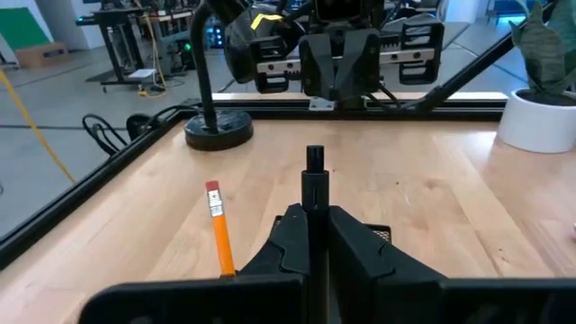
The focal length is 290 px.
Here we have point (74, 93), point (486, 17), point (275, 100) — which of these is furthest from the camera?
point (486, 17)

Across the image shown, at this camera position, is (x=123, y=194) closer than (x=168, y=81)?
Yes

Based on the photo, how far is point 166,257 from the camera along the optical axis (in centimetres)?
30.7

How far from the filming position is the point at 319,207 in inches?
3.99

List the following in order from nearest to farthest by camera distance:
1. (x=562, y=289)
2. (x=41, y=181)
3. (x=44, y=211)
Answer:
(x=562, y=289)
(x=44, y=211)
(x=41, y=181)

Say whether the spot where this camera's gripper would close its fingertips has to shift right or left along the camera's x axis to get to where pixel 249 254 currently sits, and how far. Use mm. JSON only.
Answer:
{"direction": "left", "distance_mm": 53}

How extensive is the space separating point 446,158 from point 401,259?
43.5 cm

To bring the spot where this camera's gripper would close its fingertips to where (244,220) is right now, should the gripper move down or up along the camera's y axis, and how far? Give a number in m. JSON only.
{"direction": "down", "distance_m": 0.048}

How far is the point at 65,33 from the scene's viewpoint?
491.5cm

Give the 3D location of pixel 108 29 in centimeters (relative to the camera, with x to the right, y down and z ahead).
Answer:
(-228.0, -170.3, 361.2)

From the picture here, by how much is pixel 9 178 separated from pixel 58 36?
411.7 centimetres

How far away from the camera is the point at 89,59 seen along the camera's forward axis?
522.1 cm

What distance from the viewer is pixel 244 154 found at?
0.493 m

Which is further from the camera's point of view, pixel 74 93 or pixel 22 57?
pixel 22 57

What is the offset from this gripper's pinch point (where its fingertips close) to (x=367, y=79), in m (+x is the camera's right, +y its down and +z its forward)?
(0.064, -0.101, 0.169)

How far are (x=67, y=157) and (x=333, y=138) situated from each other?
8.511 feet

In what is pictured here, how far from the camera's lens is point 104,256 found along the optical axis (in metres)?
0.314

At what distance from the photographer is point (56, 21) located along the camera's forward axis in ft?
15.647

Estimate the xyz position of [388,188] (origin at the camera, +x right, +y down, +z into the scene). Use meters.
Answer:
(0.130, 0.031, 0.387)

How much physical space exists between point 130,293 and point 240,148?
0.481 m

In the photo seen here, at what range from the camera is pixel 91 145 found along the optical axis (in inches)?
98.92

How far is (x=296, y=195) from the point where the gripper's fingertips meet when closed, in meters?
0.277

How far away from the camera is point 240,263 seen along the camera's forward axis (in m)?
0.297

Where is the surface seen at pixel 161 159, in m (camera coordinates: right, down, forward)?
(-0.219, -0.009, 0.494)

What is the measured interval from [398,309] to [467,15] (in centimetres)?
547.6

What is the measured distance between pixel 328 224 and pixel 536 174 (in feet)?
1.449

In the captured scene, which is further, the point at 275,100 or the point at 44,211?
the point at 275,100
